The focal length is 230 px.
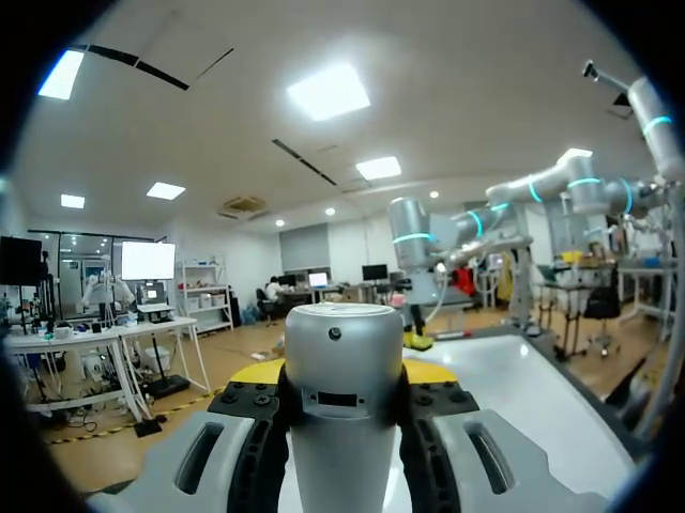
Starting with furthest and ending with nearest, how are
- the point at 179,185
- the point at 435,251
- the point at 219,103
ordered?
the point at 179,185
the point at 219,103
the point at 435,251

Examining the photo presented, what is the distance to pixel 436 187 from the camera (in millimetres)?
3980

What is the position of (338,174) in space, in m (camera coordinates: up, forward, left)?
(1.443, 3.442, 0.146)

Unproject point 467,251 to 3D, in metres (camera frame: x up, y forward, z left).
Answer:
(0.097, 1.545, -0.899)

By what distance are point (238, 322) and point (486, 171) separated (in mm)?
6041

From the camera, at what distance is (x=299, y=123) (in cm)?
203.6

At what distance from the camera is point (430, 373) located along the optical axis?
84 millimetres

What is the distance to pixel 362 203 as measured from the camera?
4.706m

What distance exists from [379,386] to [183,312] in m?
4.886

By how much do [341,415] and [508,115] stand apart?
10.085 feet

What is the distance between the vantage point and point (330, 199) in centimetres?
442.8

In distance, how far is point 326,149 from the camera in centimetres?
263.9

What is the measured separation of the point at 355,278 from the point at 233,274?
2.981m

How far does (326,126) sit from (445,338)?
2.363 metres

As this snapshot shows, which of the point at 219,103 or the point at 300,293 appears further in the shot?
the point at 300,293

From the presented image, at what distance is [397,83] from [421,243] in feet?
6.184

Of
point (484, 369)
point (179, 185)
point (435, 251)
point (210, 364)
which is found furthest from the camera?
point (179, 185)

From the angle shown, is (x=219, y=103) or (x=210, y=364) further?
(x=210, y=364)

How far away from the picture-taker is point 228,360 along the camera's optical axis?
2.534m

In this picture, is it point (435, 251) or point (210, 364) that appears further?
point (210, 364)

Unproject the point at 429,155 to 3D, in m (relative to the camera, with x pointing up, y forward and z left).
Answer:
(1.609, 2.913, -1.204)

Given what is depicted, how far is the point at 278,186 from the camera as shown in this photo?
3561mm

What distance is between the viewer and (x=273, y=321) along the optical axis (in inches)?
204.76
